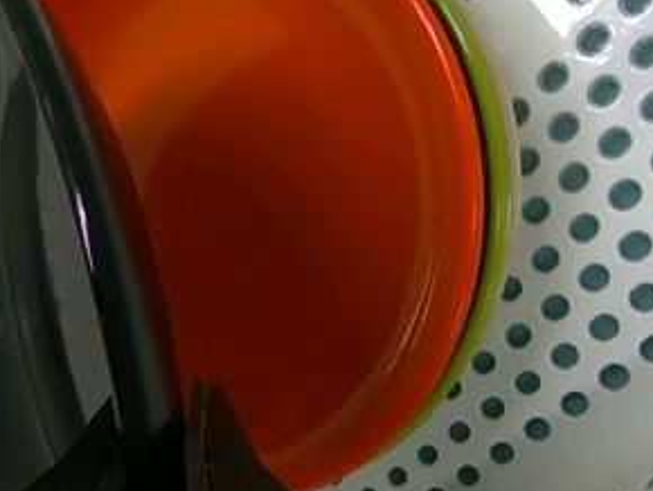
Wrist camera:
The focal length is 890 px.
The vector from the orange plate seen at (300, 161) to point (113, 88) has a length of 59 millimetres.
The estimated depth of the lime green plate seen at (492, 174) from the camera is 194 millimetres.
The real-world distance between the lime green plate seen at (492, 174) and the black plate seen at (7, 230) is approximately 107 millimetres.
